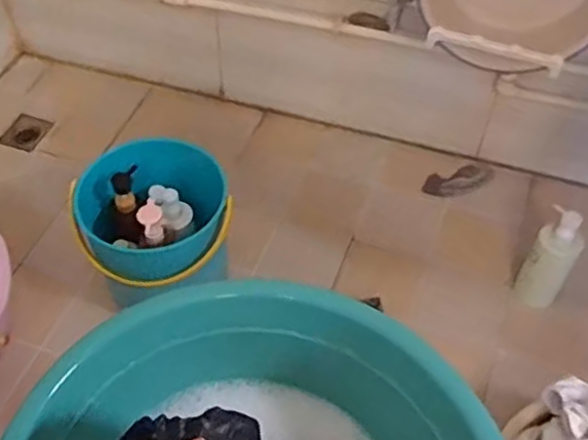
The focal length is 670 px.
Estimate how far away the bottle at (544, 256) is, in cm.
116.0
